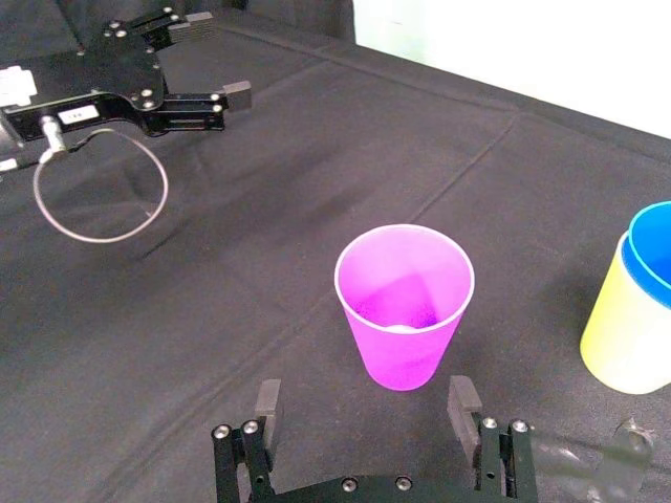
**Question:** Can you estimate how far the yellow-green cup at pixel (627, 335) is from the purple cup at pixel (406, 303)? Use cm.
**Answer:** 11.2 centimetres or so.

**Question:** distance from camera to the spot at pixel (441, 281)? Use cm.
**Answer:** Roughly 22.0 centimetres from the viewpoint.

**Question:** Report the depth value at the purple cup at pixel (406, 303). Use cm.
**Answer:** About 25.0 centimetres from the camera.

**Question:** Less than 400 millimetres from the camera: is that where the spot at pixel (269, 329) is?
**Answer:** yep

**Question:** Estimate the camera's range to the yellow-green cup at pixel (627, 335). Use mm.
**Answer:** About 195 millimetres from the camera.

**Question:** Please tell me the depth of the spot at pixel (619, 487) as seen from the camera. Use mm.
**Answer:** 198 millimetres from the camera.

